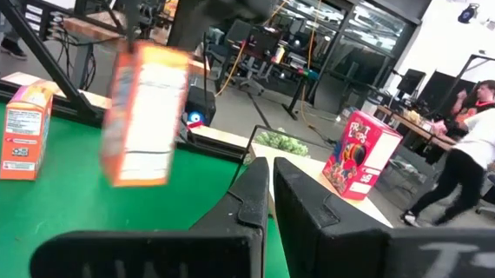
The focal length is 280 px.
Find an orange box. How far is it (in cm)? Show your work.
Location: (29, 105)
Edge pixels: (21, 179), (31, 85)
Size in pixels = sqrt((31 - 21)^2 + (179 - 85)^2) = 95 px
Real size: about 13.8 cm
Distance from the camera = focal length * real size / size in pixels = 280 * 13.8 / 95 = 40.7 cm
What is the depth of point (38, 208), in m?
0.38
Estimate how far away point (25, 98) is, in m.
0.39
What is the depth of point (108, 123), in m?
0.26
